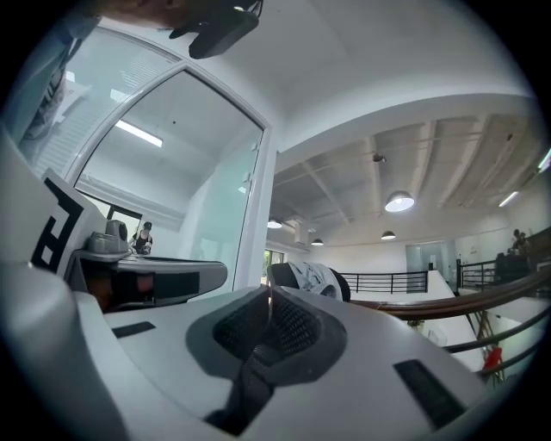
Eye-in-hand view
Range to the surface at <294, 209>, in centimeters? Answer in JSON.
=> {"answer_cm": 482.2}
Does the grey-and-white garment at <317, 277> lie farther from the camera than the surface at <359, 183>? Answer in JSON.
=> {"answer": false}
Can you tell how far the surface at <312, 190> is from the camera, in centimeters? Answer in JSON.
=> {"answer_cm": 388.7}
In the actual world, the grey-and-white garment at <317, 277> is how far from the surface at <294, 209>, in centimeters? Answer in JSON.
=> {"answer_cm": 457.9}
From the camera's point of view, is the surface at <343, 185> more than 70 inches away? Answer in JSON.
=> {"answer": true}
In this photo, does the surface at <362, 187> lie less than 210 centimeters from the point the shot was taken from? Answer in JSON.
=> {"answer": false}
